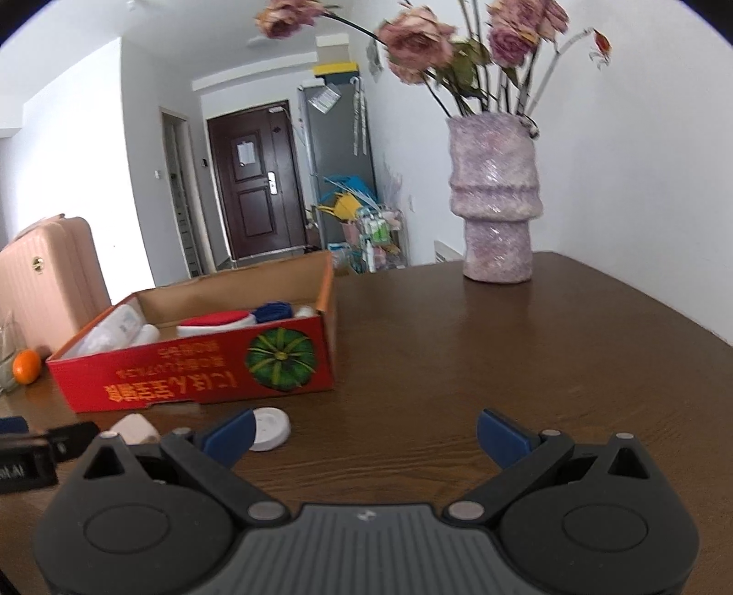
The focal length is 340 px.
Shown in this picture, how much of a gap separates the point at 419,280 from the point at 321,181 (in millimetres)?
2554

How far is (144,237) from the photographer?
2291 millimetres

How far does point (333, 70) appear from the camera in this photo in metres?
2.39

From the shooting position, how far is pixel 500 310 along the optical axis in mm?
383

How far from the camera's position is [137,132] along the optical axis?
2047mm

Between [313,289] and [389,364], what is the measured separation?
20.8 centimetres

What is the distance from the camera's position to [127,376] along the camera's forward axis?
0.26 metres

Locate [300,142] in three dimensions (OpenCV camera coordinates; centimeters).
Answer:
(-90.5, -251.7, 401.2)

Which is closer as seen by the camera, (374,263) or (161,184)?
(374,263)

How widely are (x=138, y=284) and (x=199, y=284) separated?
8.401 feet

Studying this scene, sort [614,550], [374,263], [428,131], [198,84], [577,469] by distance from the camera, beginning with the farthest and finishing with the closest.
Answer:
[198,84], [374,263], [428,131], [577,469], [614,550]

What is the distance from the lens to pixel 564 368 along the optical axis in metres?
0.26

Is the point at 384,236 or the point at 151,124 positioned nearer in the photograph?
the point at 384,236

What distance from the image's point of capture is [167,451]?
71 millimetres

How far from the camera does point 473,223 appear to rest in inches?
17.57

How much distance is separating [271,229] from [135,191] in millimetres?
2426

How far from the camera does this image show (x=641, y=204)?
13.78 inches

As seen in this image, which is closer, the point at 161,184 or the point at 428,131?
the point at 428,131

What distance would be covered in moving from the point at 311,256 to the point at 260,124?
4.51 m

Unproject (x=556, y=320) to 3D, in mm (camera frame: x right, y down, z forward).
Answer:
(211, -11, 342)

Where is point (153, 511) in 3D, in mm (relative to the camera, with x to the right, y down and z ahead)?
(-40, 34, 48)

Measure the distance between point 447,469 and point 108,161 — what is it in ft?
10.11

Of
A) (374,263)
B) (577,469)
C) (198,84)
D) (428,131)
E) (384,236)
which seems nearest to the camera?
(577,469)
